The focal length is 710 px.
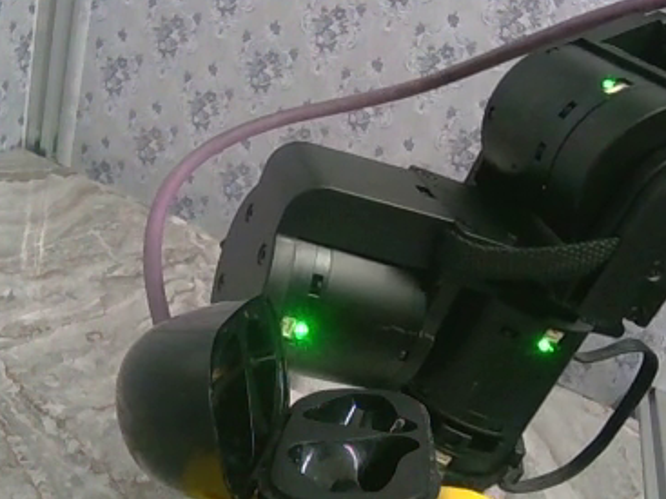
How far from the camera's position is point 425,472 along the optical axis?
7.9cm

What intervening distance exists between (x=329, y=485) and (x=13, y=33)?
0.819 metres

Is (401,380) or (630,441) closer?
(401,380)

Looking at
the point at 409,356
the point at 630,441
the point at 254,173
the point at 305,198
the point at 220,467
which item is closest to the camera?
the point at 220,467

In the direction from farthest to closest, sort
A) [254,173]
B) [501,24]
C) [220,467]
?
[254,173], [501,24], [220,467]

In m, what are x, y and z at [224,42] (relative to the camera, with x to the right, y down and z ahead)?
(-0.117, -0.222, 0.772)

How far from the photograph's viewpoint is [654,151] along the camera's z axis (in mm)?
196

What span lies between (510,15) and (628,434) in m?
0.401

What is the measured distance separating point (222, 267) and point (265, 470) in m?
0.171

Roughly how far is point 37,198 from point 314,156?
57.5 cm

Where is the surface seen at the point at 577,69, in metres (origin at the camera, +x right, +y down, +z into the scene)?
(0.075, -0.055, 0.220)

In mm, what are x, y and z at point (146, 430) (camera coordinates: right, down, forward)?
(-22, 22, 84)

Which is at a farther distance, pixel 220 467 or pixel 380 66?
pixel 380 66

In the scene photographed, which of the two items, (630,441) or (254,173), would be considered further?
(254,173)

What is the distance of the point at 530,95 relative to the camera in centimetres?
23.0

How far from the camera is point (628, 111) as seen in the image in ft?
0.641

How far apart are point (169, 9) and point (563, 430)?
1.930 feet

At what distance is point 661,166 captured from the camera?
19.2 centimetres

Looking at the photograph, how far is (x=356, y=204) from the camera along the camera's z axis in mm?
201

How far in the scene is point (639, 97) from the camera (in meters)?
0.198

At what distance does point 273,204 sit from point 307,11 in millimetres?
569

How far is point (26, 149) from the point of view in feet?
2.665

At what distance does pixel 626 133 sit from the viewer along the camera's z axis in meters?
0.192
